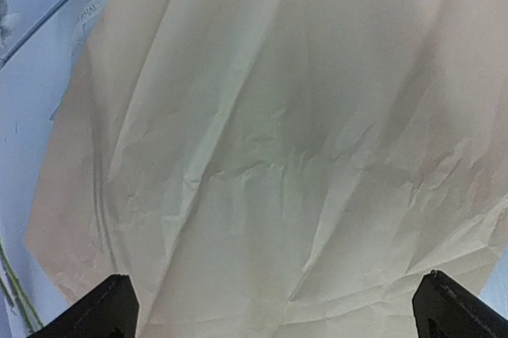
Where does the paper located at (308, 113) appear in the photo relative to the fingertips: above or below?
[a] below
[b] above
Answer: b
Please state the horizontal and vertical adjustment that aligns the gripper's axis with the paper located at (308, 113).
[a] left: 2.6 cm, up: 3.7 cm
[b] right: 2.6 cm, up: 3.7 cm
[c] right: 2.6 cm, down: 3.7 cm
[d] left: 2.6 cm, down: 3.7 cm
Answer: c
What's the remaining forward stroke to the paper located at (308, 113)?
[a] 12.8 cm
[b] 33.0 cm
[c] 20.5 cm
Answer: c
